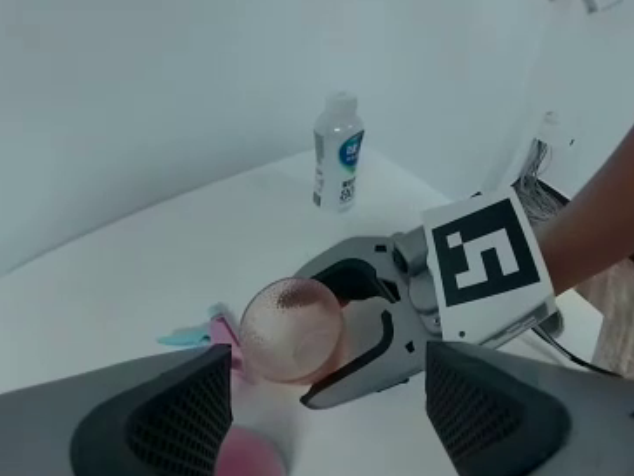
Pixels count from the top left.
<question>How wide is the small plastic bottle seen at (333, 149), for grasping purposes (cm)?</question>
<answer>6.2 centimeters.</answer>
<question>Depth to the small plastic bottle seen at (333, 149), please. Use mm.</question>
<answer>340 millimeters.</answer>
